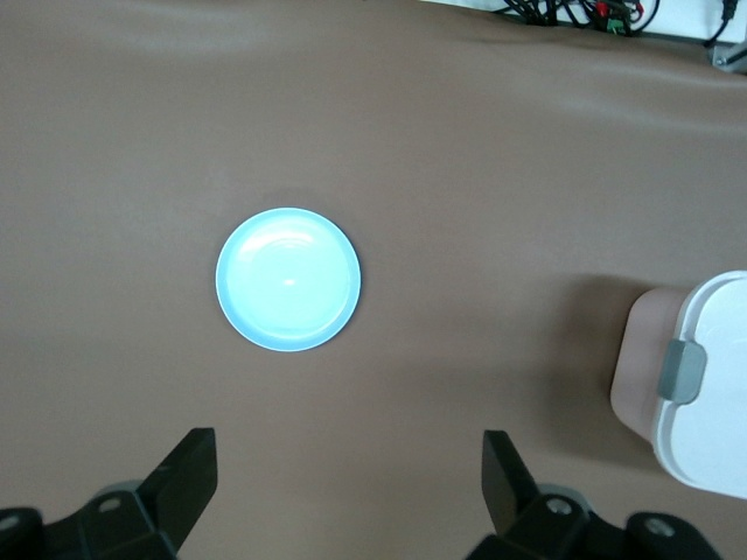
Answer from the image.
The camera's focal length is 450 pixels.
For the fingers to line up with the blue plate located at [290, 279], the hand should shift 10.4 cm left.
To be aimed dead at the blue plate, I should move in my camera view up.
The remaining forward travel before the fingers are even with the blue plate is 43.2 cm.
